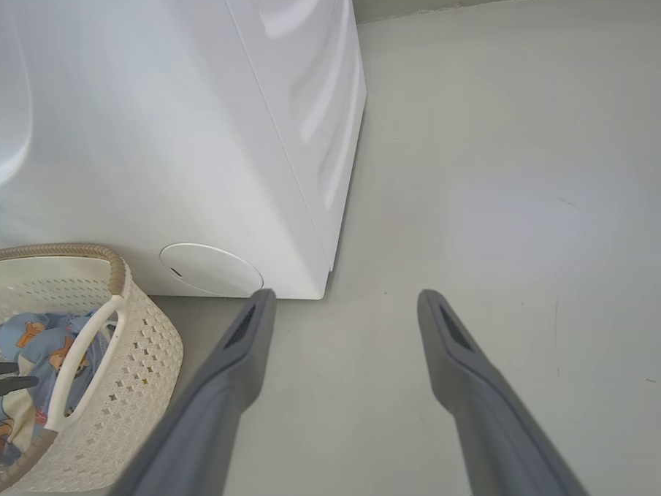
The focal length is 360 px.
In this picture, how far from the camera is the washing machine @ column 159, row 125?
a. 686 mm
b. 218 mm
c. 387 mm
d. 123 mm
b.
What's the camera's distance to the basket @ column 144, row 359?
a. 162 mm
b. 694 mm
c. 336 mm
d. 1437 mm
c.
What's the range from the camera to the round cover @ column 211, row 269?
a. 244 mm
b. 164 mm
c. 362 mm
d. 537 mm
c.
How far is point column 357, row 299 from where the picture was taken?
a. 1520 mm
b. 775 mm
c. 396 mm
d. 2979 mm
c.
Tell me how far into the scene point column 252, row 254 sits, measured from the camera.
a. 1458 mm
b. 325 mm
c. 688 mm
b.
